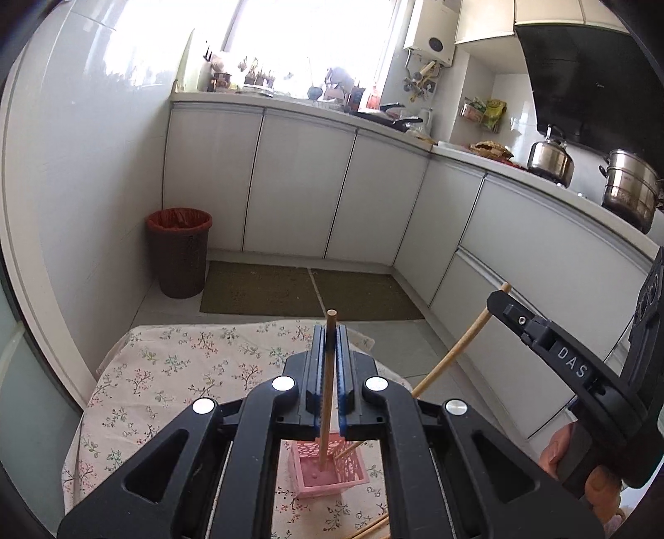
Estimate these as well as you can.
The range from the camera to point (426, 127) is 140.4 cm.
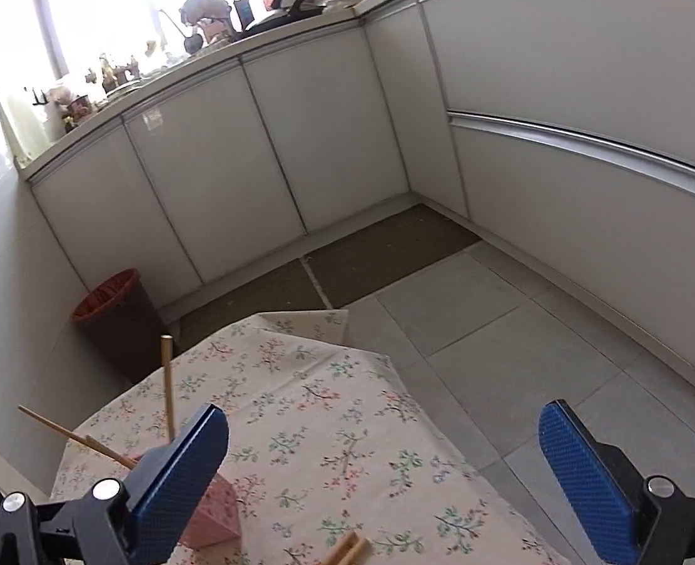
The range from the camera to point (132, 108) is 96.1 cm.
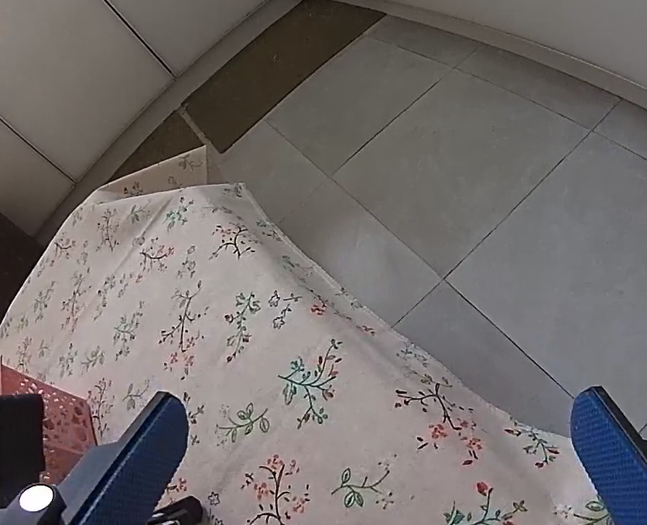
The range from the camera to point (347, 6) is 109.8 cm.
